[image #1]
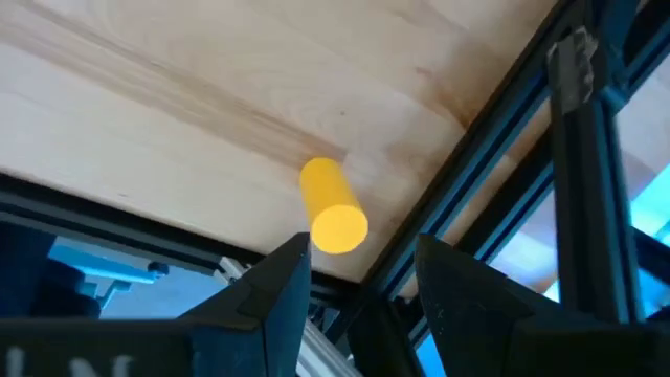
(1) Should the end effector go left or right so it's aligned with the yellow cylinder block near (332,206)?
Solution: left
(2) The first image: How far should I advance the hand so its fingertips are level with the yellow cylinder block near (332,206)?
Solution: 2.4 inches
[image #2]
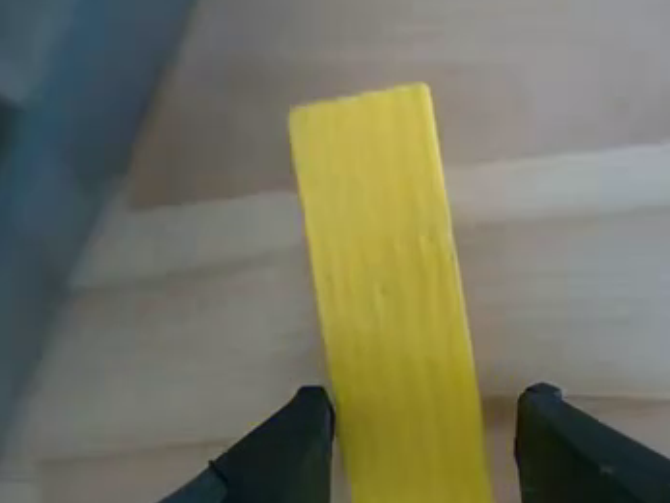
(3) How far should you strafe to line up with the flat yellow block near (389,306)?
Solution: left 0.2 inches
